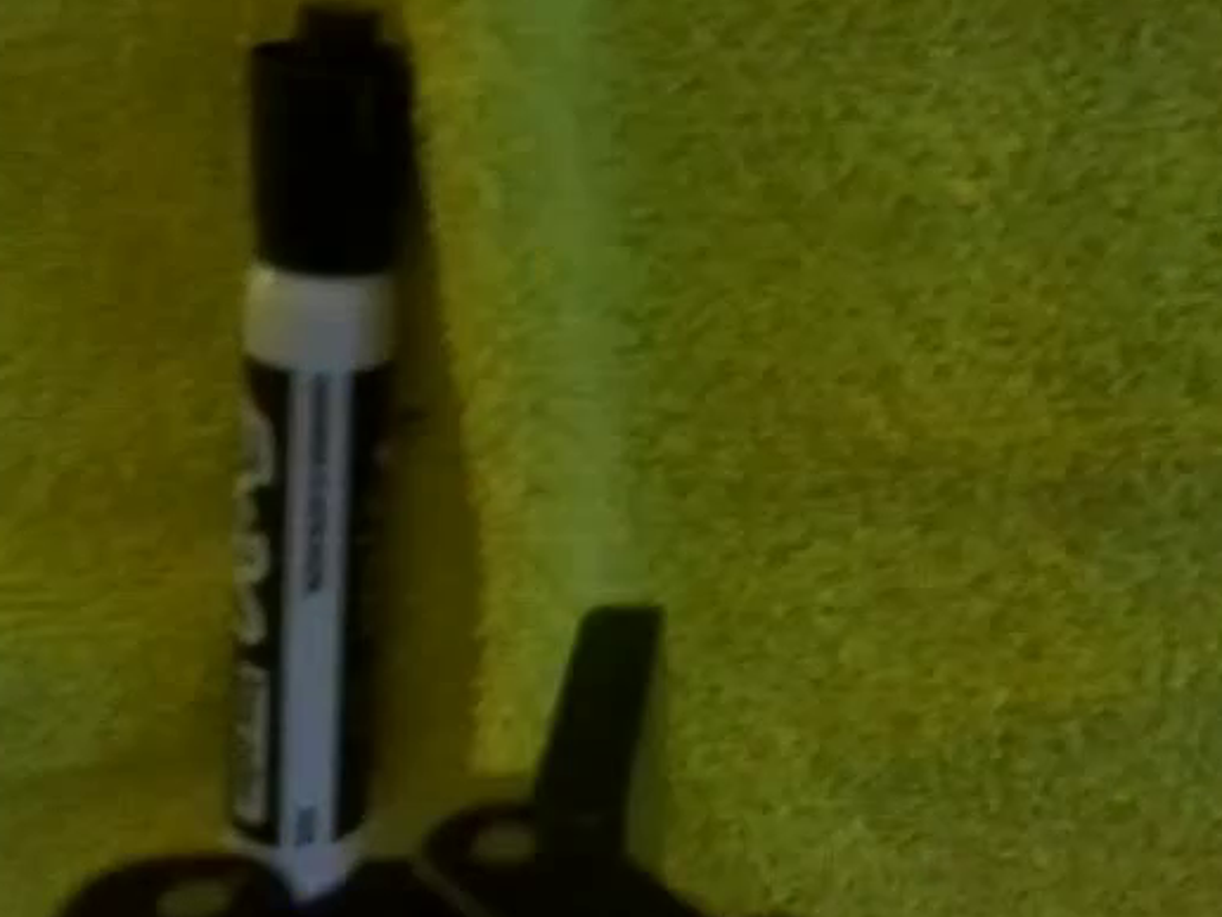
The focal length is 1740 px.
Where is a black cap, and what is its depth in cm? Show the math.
Position in the image: (332, 77)
Opposite edges: (327, 5), (334, 273)
Apparent span = √((334 - 327)² + (273 - 5)²) = 268 px
Real span ≈ 3.1 cm
Depth = focal length · real span / apparent span = 1740 · 3.1 / 268 = 20.1 cm
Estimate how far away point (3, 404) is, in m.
0.230
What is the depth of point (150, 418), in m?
0.226
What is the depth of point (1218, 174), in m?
0.184
